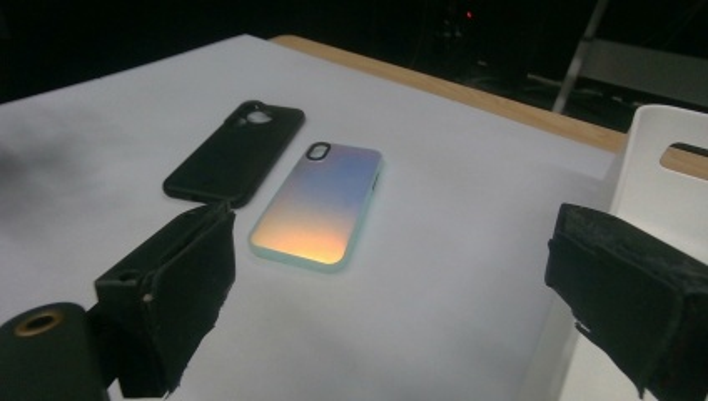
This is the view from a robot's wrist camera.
Which is closer: the iridescent phone case seen at [323, 204], pixel [433, 119]? Answer: iridescent phone case seen at [323, 204]
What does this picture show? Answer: A black phone case and a shiny multicoloured one lie on a white tabletop between two dark gripper jaws, with part of a white container at the right.
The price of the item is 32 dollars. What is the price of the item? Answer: The item's price is 32 dollars.
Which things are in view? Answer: Two phone cases, a white container, a table, gripper jaws
Checking: how far is pixel [25, 86] from my camera right now? Report lengths in centimetres. Number only. Answer: 89.6
